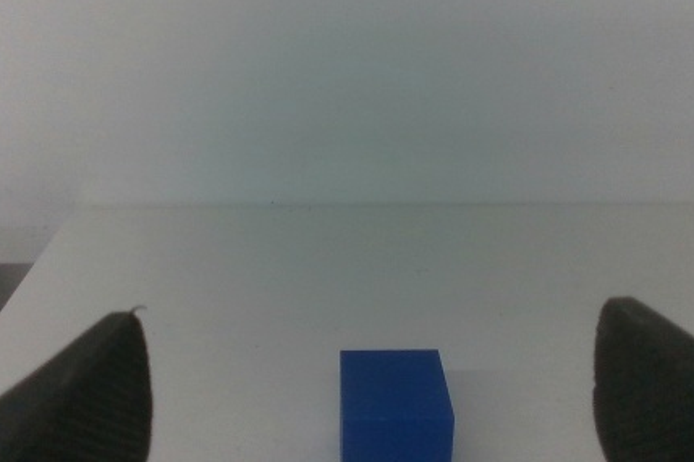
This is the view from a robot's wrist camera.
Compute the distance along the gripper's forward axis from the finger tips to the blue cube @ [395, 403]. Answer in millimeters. approx. 171 millimeters
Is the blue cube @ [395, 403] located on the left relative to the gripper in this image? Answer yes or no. no
